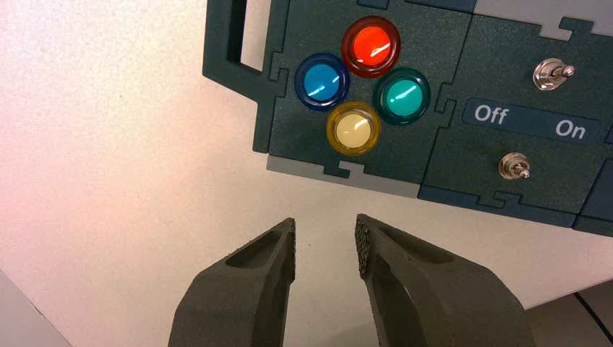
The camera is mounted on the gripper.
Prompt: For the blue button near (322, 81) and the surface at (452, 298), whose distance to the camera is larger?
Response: the blue button near (322, 81)

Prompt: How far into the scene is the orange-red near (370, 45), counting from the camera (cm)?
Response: 16.7 centimeters

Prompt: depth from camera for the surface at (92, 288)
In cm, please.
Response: 35.8 centimeters

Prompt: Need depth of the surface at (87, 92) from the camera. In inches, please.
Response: 11.3 inches

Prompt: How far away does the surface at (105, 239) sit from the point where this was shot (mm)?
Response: 336 millimeters

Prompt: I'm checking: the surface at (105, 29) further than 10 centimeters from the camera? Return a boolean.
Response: true

